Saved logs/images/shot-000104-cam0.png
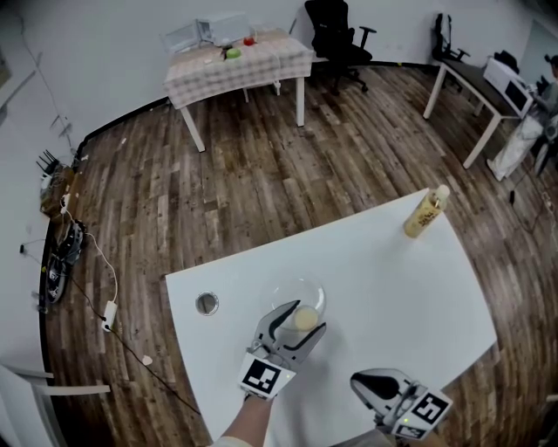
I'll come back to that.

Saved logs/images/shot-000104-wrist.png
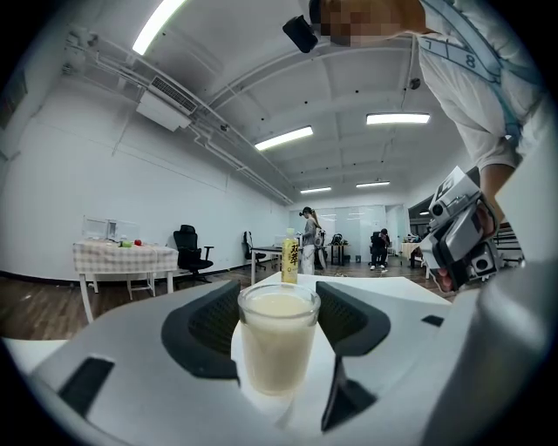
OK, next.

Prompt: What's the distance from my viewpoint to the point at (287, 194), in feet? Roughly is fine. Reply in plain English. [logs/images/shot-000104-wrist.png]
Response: Looking through the camera, the point at (287, 194) is about 21 feet away.

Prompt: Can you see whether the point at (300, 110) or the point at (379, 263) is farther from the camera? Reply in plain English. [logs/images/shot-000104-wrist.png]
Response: Out of the point at (300, 110) and the point at (379, 263), the one further from the camera is the point at (379, 263).

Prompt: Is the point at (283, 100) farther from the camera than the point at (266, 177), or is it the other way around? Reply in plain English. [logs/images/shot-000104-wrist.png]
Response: Checking the point at (283, 100) against the point at (266, 177), the farther from the camera turns out to be the point at (266, 177).

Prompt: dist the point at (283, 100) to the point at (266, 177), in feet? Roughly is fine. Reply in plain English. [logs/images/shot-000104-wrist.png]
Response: The distance of the point at (283, 100) from the point at (266, 177) is about 9 feet.

